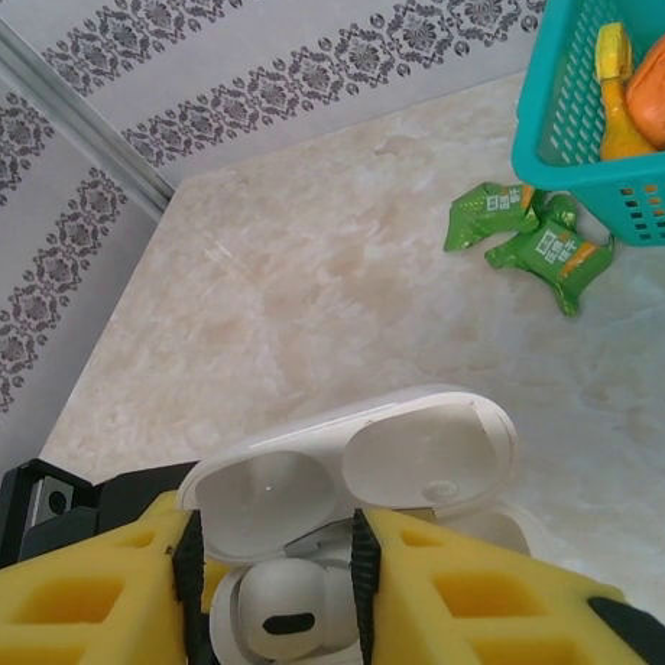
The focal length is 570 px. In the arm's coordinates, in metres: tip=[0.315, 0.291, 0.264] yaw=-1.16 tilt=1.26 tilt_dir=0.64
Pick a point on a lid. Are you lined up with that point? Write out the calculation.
Lid: at (435, 447)
Going straight down, the gripper lands at: (315, 558)
Offset right in the picture: about 0.027 m
Offset up in the picture: about 0.011 m
Picture right, in the arm's axes = (cos(yaw), sin(yaw)) = (cos(-1.16), sin(-1.16)) = (0.399, -0.917)
Picture up, in the arm's axes = (-sin(yaw), cos(yaw)) = (0.917, 0.399)
Move = offset right * picture right + offset up * picture up = 0.027 * (0.399, -0.917) + 0.011 * (0.917, 0.399) = (0.021, -0.020) m
Target = tip + move = (0.315, 0.291) + (0.021, -0.020) = (0.336, 0.271) m
Distance to move = sqrt(0.021^2 + (-0.020)^2) = 0.029 m
Lined up (within 0.02 m)? 0.029 >= 0.02, so no
